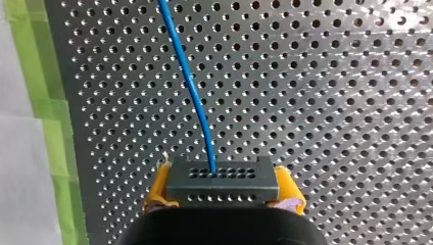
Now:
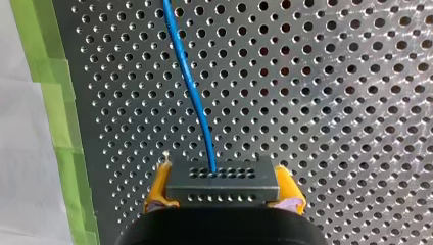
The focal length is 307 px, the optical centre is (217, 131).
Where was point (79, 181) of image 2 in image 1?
[72, 205]
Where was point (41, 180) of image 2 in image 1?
[37, 204]
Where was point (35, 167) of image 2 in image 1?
[32, 192]
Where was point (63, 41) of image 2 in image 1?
[64, 85]
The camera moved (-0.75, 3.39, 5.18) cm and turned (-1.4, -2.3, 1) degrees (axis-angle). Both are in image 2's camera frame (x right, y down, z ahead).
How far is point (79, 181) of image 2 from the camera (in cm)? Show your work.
Same point in image 1: (72, 205)
Lens distortion: small
Without the rotation = (72, 205) rotated by (1.4, 2.3, -1) degrees = (89, 198)
Disparity in y = 198 - 181 = 17 px
Pixels from centre = 198 - 131 = 67 px
Depth = (focal length × move down - pixels from centre × move ahead) / disparity = (307 × 3.39 - 67 × 5.18) / 17 = (1040.73 - 347.06) / 17 = 693.67 / 17 = 40.8 cm
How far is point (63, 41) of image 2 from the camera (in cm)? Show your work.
Same point in image 1: (64, 85)
Lens distortion: small
Without the rotation = (64, 85) rotated by (1.4, 2.3, -1) degrees = (78, 81)
Disparity in y = 81 - 41 = 40 px
Pixels from centre = 81 - 131 = -50 px
Depth = (focal length × move down - pixels from centre × move ahead) / disparity = (307 × 3.39 - (-50) × 5.18) / 40 = (1040.73 - (-259)) / 40 = 1299.73 / 40 = 32.5 cm
